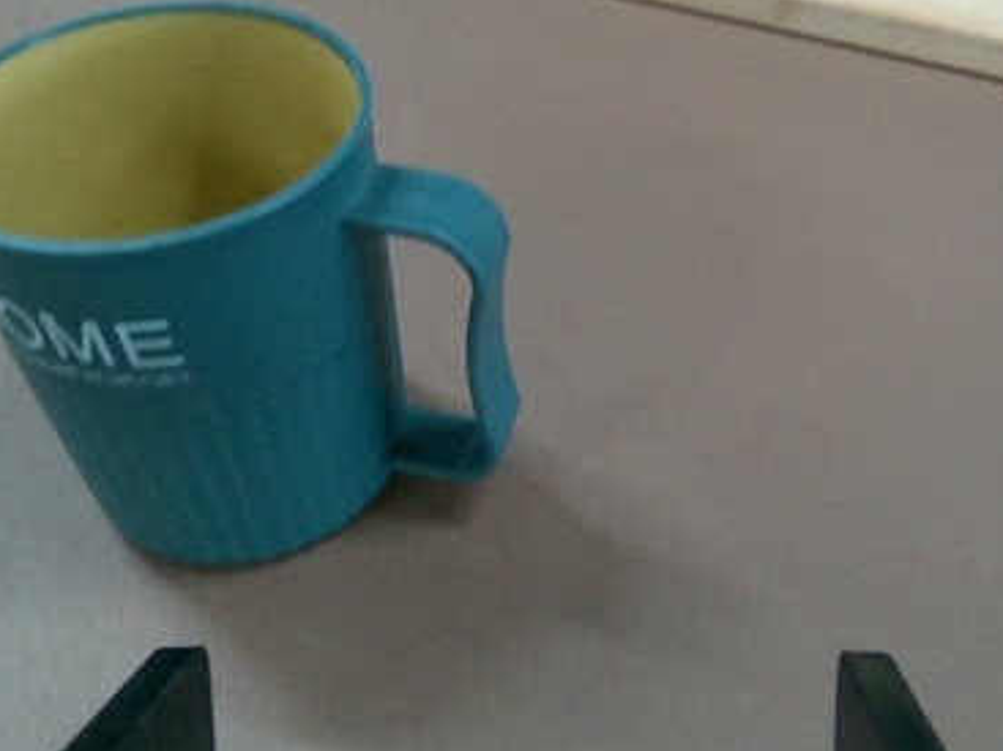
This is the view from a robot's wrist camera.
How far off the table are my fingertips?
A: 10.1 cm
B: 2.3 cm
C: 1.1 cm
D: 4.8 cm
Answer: D
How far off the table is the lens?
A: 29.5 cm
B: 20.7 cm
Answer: B
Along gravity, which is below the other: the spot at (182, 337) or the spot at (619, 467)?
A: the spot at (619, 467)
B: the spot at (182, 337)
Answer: A
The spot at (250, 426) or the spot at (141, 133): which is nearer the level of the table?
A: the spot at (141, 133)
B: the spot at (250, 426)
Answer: B
